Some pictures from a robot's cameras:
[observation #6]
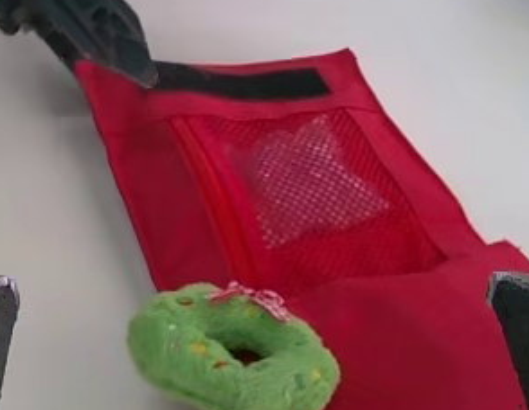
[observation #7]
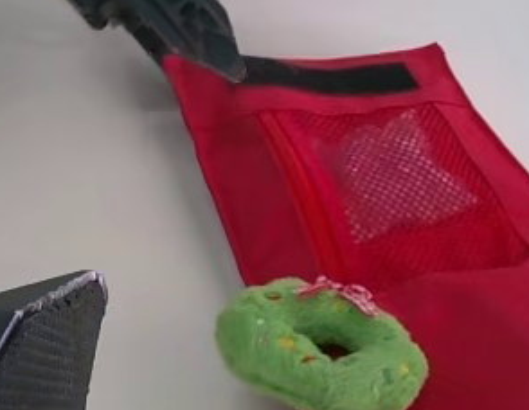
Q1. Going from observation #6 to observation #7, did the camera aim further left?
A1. Yes

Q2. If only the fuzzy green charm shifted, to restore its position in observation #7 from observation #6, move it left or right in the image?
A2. Right

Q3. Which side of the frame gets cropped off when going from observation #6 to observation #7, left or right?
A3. Right

